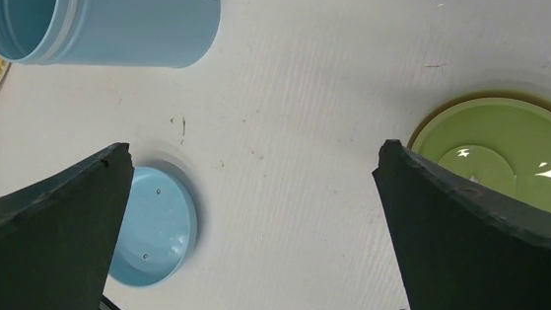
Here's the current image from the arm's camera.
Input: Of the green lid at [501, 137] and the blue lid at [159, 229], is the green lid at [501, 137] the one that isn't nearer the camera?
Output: No.
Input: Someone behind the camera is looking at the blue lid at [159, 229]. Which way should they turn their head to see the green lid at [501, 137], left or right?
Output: Right.
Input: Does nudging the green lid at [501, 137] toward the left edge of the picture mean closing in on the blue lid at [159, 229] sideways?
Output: Yes.
